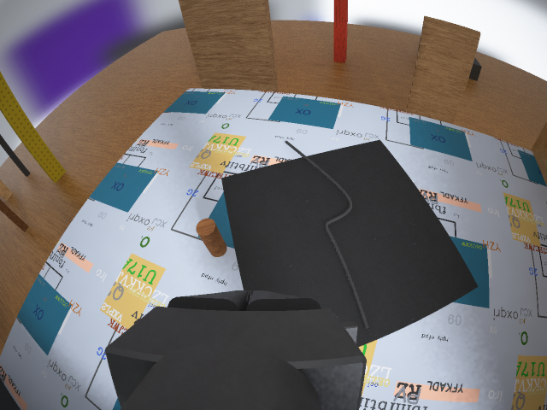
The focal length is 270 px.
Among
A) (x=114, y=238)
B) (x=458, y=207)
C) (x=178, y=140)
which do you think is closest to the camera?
(x=458, y=207)

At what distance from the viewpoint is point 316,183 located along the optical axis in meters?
0.524

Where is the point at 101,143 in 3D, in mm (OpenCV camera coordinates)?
(-1636, -580, 2114)

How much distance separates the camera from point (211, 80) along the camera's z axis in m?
1.667

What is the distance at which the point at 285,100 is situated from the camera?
72.9 centimetres

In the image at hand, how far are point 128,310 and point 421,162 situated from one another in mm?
668

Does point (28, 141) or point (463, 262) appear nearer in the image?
point (463, 262)

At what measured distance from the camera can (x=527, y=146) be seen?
62.43 inches

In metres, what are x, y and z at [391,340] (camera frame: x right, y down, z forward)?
(0.173, 0.199, 0.329)

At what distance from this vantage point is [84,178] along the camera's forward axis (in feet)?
6.035

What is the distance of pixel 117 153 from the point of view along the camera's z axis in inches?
77.52

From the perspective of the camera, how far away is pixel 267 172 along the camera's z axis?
0.556 m

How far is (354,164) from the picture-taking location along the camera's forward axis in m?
0.546

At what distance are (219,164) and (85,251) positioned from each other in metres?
0.365

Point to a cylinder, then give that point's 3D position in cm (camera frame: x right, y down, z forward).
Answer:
(211, 237), at (-9.5, 5.0, 39.7)

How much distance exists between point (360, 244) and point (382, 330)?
0.495 feet

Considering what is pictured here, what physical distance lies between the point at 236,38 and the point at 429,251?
1.513 m

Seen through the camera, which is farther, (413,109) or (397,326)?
(413,109)
